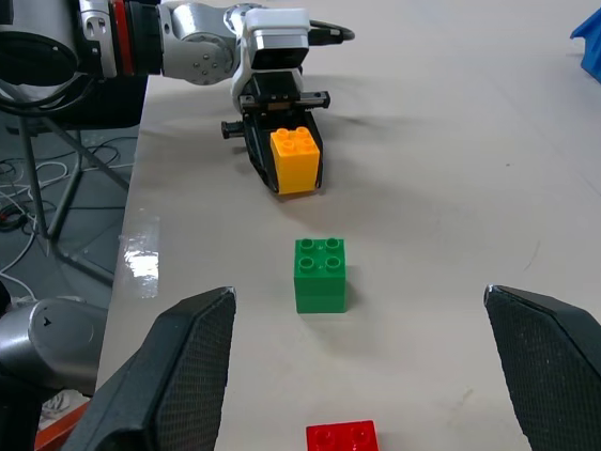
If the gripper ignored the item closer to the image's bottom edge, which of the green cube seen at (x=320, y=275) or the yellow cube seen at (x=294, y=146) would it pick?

the yellow cube

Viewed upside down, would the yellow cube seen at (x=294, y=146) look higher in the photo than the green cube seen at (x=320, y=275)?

no

